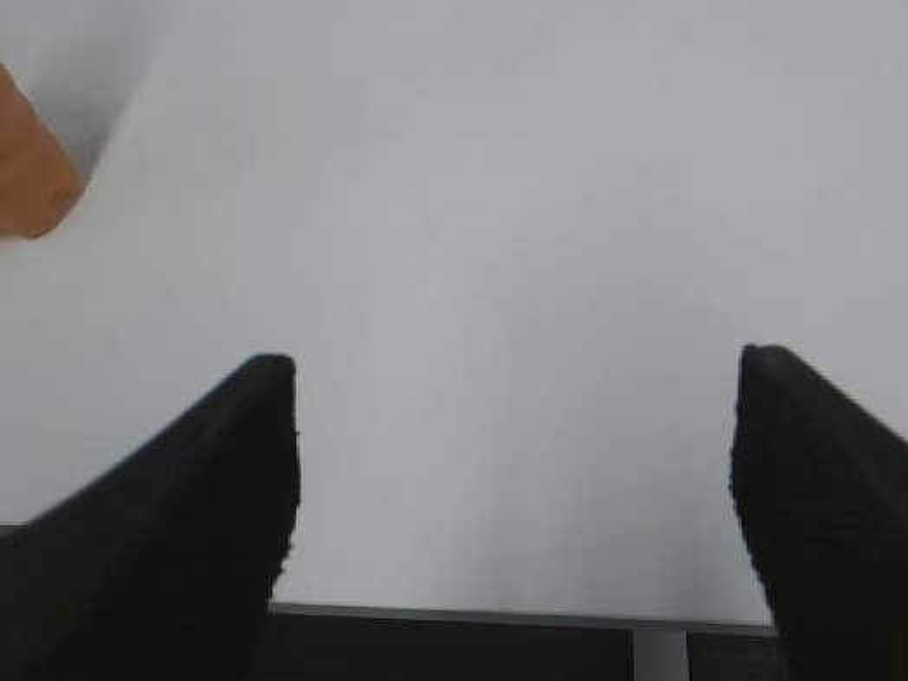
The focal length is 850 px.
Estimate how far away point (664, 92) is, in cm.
48.5
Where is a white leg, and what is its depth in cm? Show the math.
Position in the image: (659, 650)
Edge pixels: (635, 658), (687, 658)
Span in the image = 687 - 635 = 52 px
Real span ≈ 2.0 cm
Depth = focal length · real span / span in the image = 850 · 2.0 / 52 = 32.7 cm
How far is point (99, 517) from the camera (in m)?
0.08
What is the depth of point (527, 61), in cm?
50.0
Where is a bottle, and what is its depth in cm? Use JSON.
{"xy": [25, 175], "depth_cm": 40.3}
